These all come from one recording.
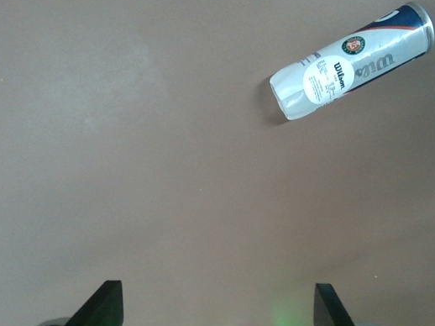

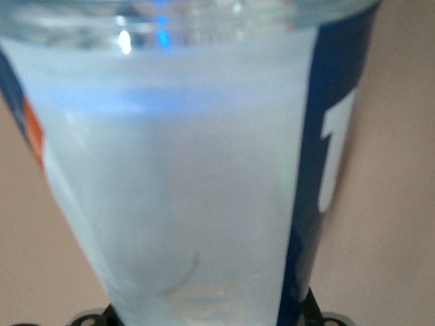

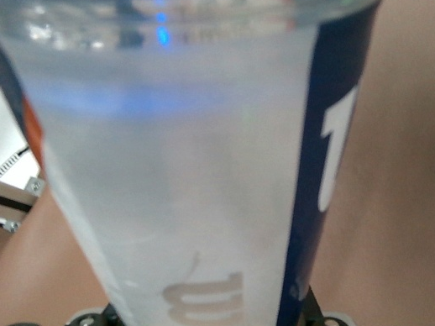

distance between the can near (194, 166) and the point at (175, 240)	0.020 metres
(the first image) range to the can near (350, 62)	0.423 metres
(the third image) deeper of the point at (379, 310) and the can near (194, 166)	the point at (379, 310)
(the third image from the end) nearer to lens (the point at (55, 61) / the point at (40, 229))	the point at (55, 61)
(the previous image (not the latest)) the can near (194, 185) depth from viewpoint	0.096 metres
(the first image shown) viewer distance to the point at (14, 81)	0.523 metres
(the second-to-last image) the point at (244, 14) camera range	0.121 metres
